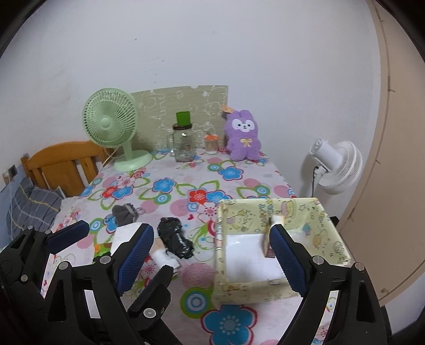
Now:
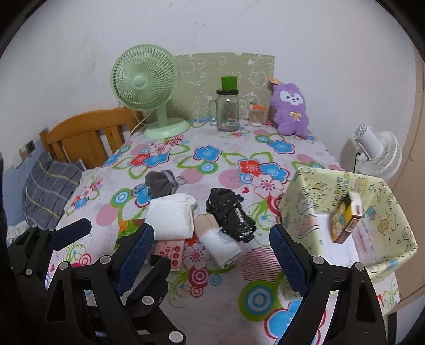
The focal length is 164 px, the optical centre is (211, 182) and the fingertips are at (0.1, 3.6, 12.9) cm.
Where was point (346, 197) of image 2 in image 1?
[270, 220]
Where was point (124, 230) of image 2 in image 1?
[98, 251]
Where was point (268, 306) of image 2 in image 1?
[203, 307]
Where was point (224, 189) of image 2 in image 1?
[172, 217]
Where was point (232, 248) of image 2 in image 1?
[173, 263]
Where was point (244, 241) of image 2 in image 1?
[185, 257]
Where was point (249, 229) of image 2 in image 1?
[187, 249]
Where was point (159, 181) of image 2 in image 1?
[122, 213]
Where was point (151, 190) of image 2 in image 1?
[117, 220]
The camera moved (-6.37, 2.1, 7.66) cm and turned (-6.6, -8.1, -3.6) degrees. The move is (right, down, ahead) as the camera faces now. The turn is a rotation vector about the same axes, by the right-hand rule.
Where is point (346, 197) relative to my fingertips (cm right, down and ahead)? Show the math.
Match in image 1: (270, 220)
Lens distortion: too large to triangulate
Depth by eye ≈ 18.0 cm
Right of the camera ≈ 20.1 cm
Down from the camera ≈ 2.3 cm
Offset = (right, down, depth) − fingertips = (20.1, 2.3, 18.0) − (0.1, 3.6, 12.9) = (20.0, -1.3, 5.1) cm
Between the fingers? no
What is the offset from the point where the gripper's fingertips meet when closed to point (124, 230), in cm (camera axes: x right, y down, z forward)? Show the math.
Match in image 1: (98, 251)
Lens distortion: too large to triangulate
Depth by eye ≈ 22.7 cm
Right of the camera ≈ -13.7 cm
Down from the camera ≈ 7.7 cm
Offset = (right, down, depth) − fingertips = (-13.7, 7.7, 22.7) − (0.1, 3.6, 12.9) = (-13.8, 4.1, 9.8) cm
Between the fingers? no
